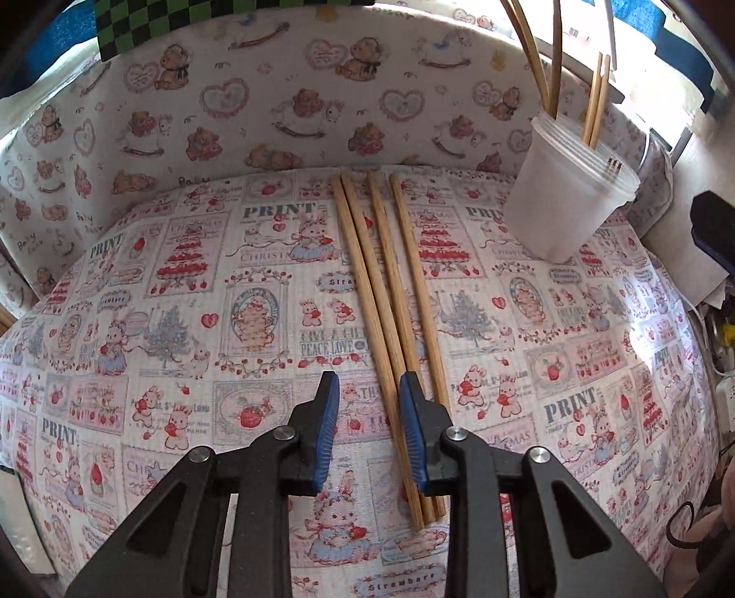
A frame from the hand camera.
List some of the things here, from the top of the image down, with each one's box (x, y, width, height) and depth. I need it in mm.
- white plastic cup: [504, 112, 136, 152], 144 mm
- wooden chopstick: [368, 171, 78, 346], 158 mm
- wooden chopstick: [340, 172, 95, 351], 156 mm
- wooden chopstick: [330, 174, 93, 355], 144 mm

